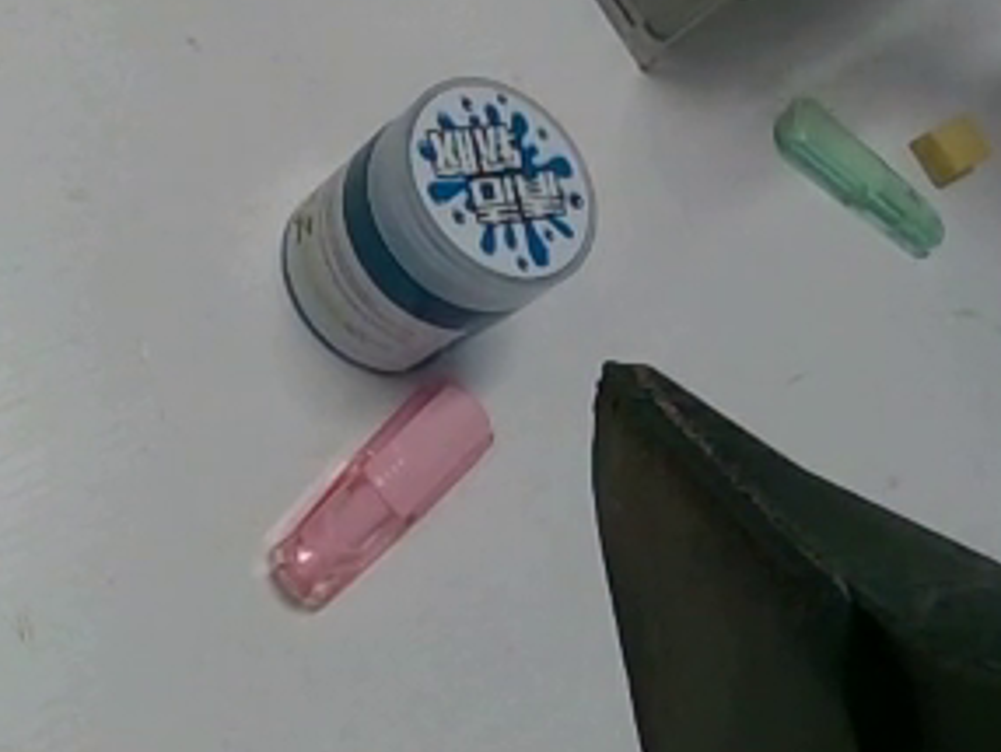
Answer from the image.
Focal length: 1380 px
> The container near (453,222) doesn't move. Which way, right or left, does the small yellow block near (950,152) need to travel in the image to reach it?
Left.
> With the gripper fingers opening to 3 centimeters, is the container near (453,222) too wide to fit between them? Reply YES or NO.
YES.
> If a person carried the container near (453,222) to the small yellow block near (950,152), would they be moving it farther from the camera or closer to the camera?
Farther.
